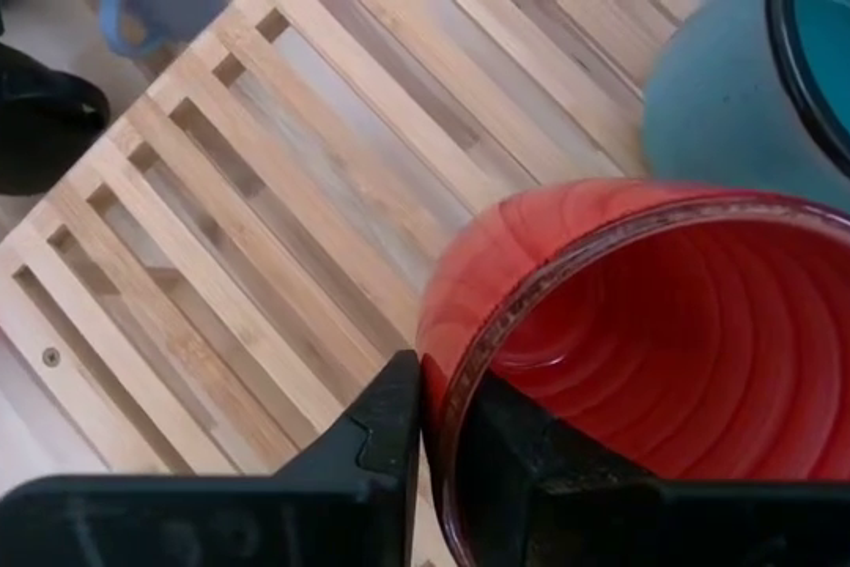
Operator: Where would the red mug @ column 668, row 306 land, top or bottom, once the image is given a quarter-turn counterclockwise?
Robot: Top.
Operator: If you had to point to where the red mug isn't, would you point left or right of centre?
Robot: Left.
